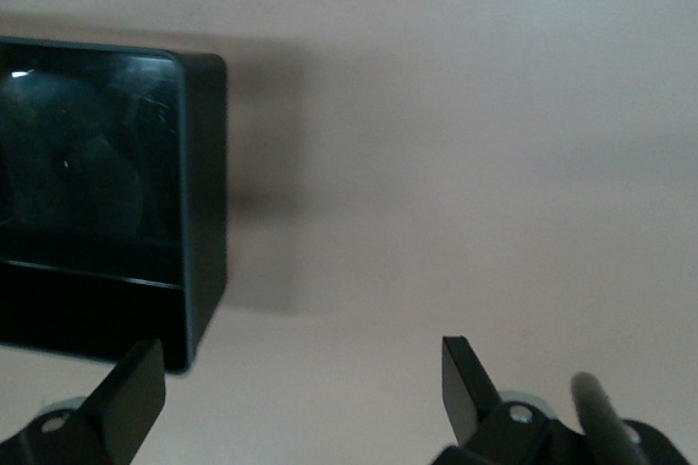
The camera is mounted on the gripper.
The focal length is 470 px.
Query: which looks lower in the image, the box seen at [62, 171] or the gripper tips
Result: The gripper tips
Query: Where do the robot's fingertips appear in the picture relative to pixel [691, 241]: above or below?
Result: Below
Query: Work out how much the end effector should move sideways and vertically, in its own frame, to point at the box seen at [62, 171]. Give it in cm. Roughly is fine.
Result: Left by 24 centimetres / up by 3 centimetres
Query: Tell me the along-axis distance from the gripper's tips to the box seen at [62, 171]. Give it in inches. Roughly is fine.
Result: 11 inches
